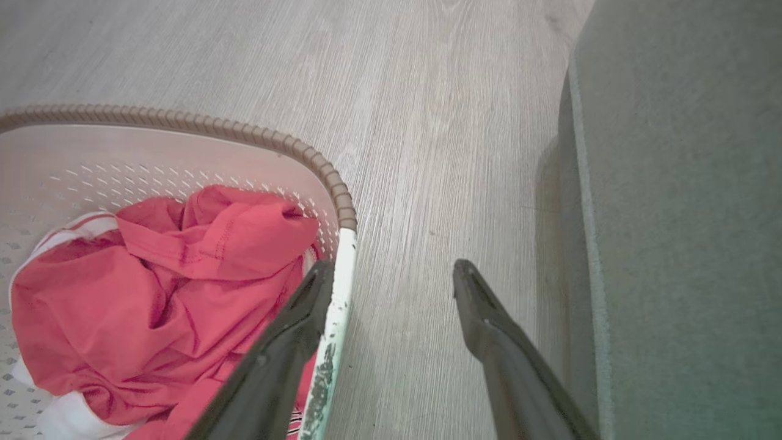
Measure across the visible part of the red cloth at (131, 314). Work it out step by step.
Real size ≈ 19.5 cm
Endpoints: (74, 390), (229, 187)
Apparent size = √((229 − 74)² + (390 − 187)²) = 255 px
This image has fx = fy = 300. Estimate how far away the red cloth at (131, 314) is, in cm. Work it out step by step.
Distance from the camera = focal length × real size ÷ apparent size = 300 × 19.5 ÷ 255 = 22.9 cm
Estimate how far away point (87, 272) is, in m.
0.257
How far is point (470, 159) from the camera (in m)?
0.403
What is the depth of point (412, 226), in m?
0.363
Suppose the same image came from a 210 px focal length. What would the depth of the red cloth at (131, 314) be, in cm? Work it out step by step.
Distance from the camera = focal length × real size ÷ apparent size = 210 × 19.5 ÷ 255 = 16.1 cm
